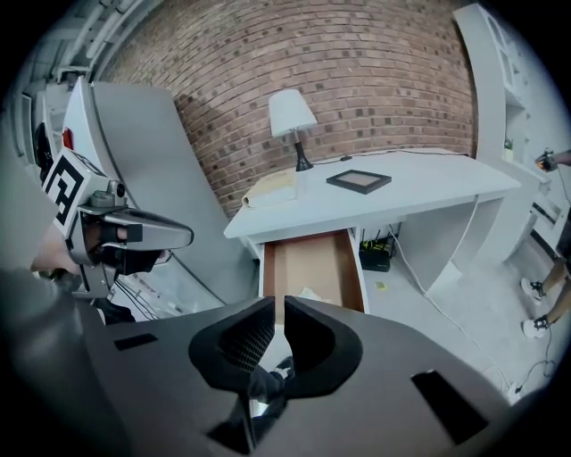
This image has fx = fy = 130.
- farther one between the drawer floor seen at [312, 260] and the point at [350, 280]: the drawer floor seen at [312, 260]
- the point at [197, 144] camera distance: 687 mm
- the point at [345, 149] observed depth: 672 mm
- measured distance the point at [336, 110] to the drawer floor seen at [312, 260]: 772 mm
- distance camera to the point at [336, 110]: 551 mm
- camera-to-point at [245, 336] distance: 66 mm
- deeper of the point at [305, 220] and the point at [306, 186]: the point at [306, 186]
